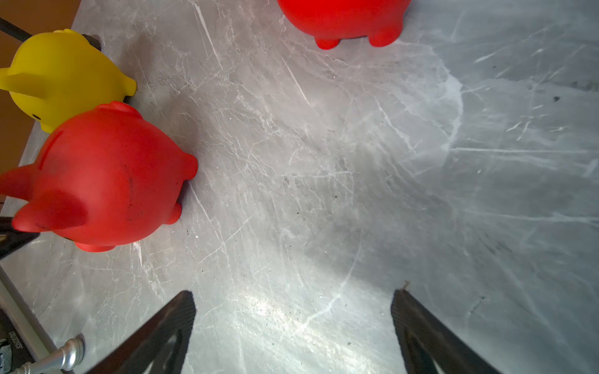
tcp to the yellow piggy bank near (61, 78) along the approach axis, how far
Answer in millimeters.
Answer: 200
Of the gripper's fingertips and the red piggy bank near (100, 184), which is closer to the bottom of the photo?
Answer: the gripper's fingertips
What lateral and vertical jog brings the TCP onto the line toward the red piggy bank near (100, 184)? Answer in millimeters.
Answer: left by 144, up by 16
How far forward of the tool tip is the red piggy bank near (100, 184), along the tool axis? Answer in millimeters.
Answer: 75
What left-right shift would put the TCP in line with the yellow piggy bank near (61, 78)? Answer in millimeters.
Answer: left by 268
